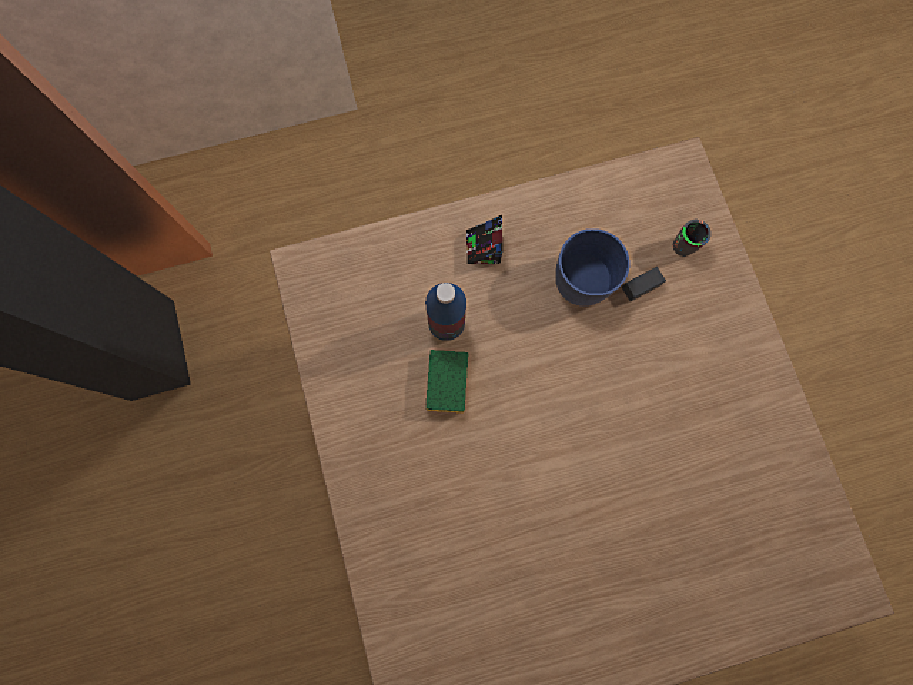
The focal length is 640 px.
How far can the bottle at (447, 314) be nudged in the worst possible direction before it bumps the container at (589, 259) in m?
0.178
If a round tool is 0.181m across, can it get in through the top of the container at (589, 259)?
nope
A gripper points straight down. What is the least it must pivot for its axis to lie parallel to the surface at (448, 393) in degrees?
90
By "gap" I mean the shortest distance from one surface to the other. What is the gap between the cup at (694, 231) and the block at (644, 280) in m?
0.057
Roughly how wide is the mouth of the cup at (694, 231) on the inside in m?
0.042
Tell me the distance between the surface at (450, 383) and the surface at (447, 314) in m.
0.153
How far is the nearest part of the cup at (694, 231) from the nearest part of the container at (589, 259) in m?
0.121
